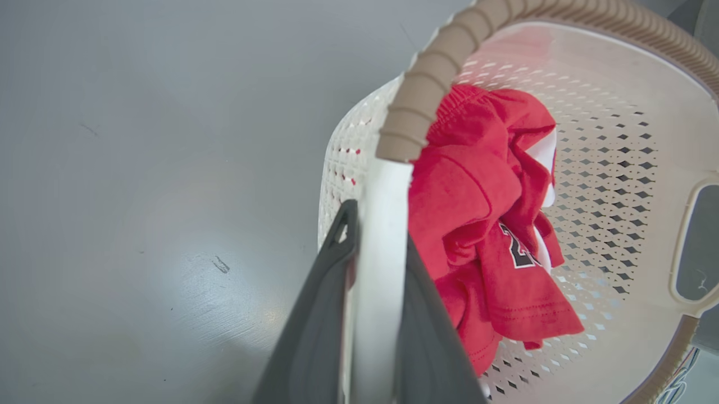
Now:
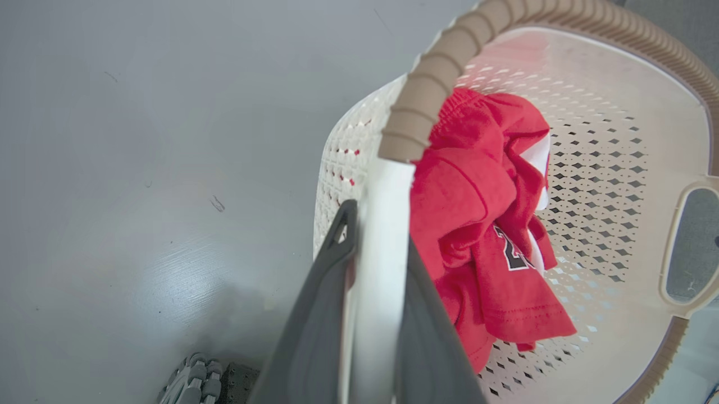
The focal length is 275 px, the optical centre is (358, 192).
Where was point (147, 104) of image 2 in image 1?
[89, 137]
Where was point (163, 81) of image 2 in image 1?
[118, 92]
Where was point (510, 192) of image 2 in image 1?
moved
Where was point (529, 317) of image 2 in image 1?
moved
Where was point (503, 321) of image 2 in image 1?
moved
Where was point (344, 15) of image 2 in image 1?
out of view
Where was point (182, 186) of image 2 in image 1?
[162, 280]
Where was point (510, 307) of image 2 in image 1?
moved
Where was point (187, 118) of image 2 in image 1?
[168, 162]
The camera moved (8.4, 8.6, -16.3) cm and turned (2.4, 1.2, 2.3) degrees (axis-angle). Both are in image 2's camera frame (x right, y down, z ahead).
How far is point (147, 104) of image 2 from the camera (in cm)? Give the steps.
Same point in image 1: (89, 137)
Lens distortion: too large to triangulate
Depth ≈ 32.1 cm
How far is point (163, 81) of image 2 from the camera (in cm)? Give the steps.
Same point in image 1: (118, 92)
Lens distortion: too large to triangulate
Depth ≈ 32.3 cm
